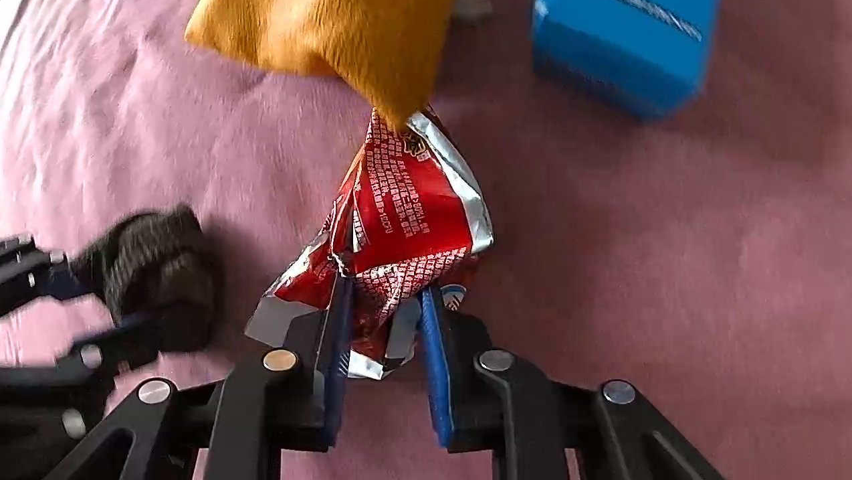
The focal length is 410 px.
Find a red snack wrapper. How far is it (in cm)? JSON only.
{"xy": [409, 224], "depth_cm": 11.2}
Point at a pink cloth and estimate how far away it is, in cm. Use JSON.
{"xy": [725, 257], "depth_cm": 10.3}
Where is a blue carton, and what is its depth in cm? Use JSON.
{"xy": [624, 9], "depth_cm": 8.0}
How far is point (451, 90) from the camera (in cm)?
13.7
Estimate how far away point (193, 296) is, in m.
0.135
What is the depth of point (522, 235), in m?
0.127
